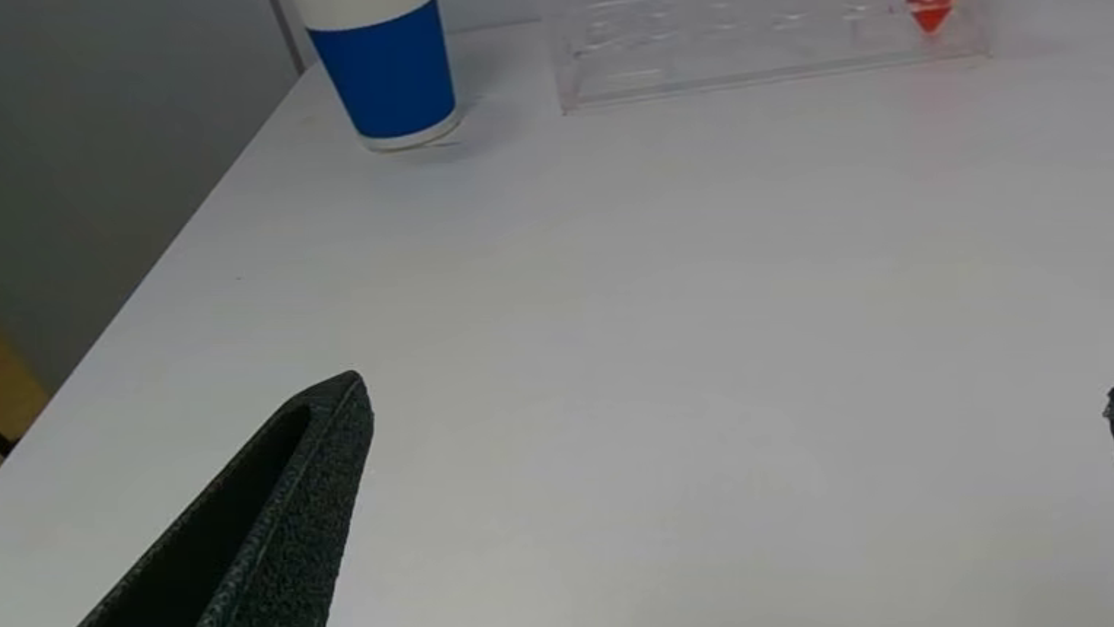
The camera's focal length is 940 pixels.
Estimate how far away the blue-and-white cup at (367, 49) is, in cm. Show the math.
Physical size: about 6.5 cm
Edges: (322, 58), (444, 35)
Size in the image = sqrt((444 - 322)^2 + (58 - 35)^2) = 124 px
Distance = focal length * physical size / size in the image = 940 * 6.5 / 124 = 49.3 cm
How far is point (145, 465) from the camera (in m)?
0.346
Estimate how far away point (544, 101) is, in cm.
55.8
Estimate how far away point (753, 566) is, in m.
0.270
